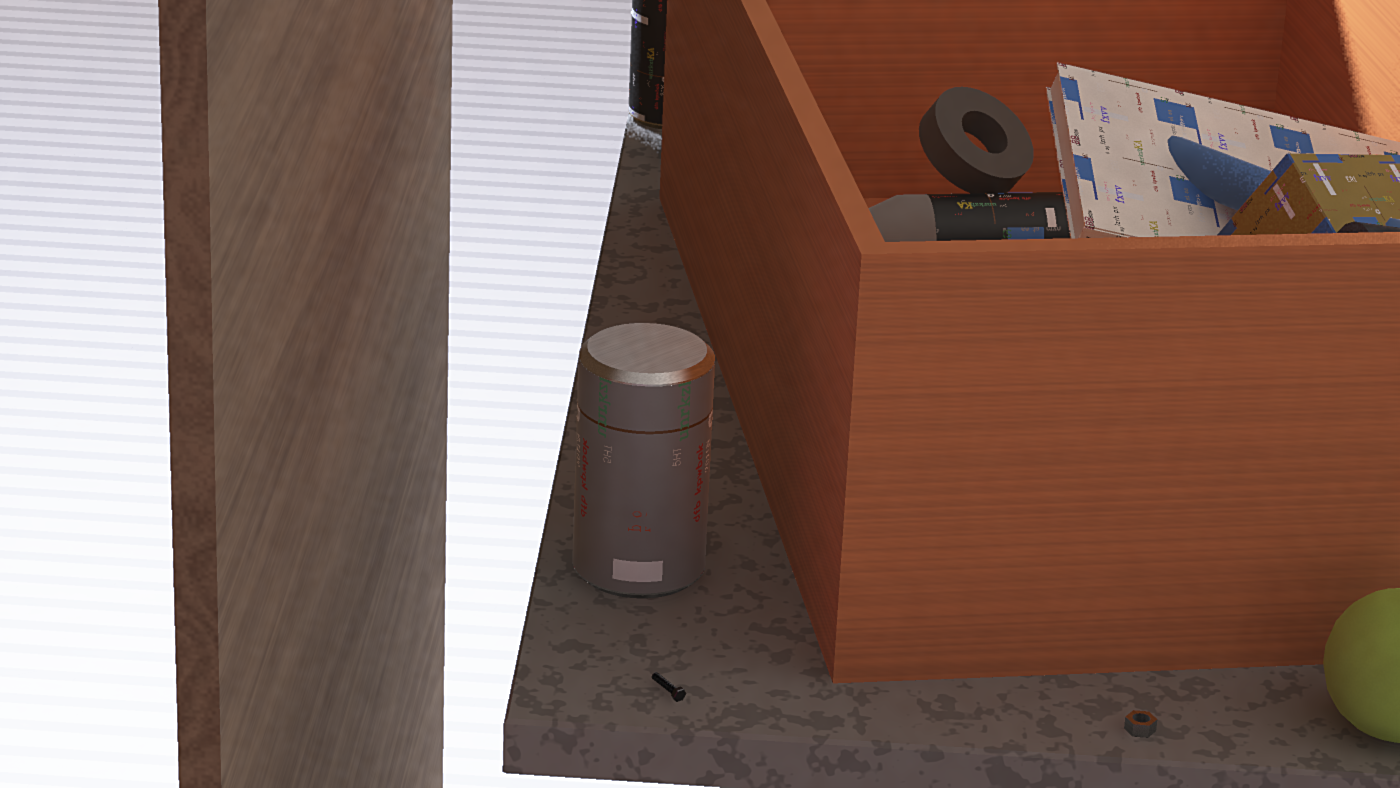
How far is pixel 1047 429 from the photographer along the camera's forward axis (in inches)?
63.45

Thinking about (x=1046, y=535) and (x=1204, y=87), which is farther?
(x=1204, y=87)

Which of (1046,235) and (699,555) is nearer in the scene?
(699,555)

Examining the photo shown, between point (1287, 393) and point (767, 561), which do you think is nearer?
point (1287, 393)

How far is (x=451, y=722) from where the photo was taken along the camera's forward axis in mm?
3062

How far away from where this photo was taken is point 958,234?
6.664ft

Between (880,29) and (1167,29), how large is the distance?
0.181m

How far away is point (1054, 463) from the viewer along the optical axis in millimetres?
1620

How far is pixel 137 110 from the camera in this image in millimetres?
4356

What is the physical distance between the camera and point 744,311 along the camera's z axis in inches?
73.95

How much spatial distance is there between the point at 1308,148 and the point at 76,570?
1703 millimetres

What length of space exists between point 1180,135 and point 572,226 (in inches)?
89.47

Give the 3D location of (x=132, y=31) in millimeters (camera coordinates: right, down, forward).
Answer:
(-746, -476, 4613)

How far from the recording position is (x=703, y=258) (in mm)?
2016

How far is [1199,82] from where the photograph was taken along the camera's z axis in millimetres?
2194

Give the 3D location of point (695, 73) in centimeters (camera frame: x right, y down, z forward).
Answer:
(-0.3, -18.5, 202.8)

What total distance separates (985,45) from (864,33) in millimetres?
77
